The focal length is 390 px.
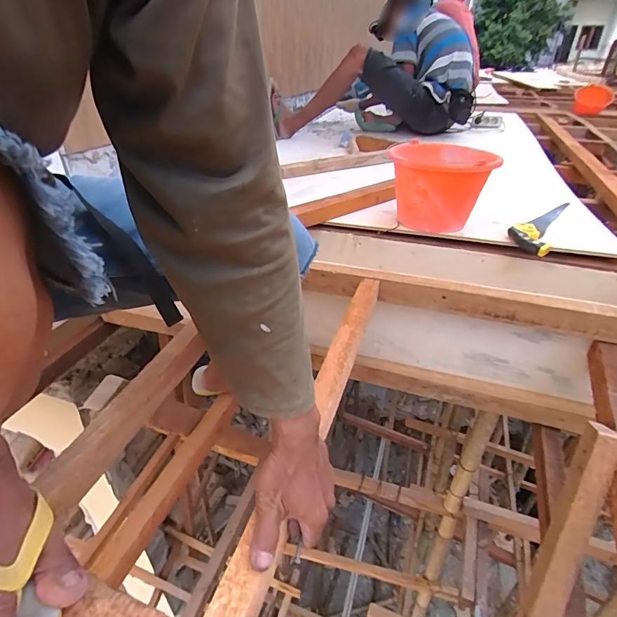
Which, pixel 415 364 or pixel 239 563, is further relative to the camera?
pixel 415 364

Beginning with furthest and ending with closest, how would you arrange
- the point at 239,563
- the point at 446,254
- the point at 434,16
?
1. the point at 434,16
2. the point at 446,254
3. the point at 239,563

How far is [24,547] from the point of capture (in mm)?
333

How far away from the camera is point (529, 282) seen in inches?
36.07

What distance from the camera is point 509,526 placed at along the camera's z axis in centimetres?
146.9

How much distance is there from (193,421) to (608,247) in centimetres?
107.3

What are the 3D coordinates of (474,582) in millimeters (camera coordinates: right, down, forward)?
(571, 944, 1347)

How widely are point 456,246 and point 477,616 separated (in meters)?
1.179

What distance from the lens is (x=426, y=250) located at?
96.0 centimetres

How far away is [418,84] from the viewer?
2.009 meters

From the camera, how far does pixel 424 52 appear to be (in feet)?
6.491

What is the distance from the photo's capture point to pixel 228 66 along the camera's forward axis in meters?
0.254

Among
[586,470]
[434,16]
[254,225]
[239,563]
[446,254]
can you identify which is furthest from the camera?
[434,16]

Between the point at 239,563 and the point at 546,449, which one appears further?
the point at 546,449

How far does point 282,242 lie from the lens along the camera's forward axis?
0.328 metres

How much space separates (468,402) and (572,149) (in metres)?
1.704

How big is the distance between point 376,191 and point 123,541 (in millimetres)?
980

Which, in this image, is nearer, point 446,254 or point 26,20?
point 26,20

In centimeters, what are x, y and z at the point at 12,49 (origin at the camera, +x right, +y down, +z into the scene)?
(-13.3, -11.6, 17.5)

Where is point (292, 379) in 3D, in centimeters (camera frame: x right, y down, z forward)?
(-1.6, 6.8, 37.3)

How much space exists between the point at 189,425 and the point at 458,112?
6.827 feet

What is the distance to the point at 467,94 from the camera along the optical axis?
2.019m

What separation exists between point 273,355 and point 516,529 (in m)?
1.535
